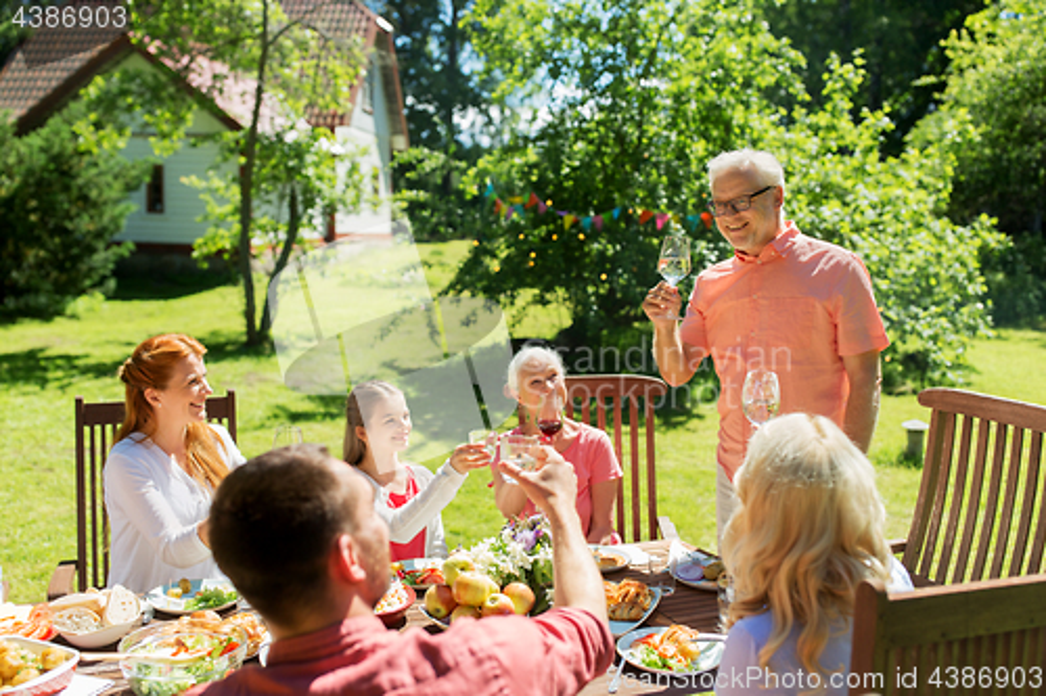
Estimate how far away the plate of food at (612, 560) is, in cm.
261.6
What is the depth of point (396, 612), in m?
2.234
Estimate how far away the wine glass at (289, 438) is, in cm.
212.5
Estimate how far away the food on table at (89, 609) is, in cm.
213.9
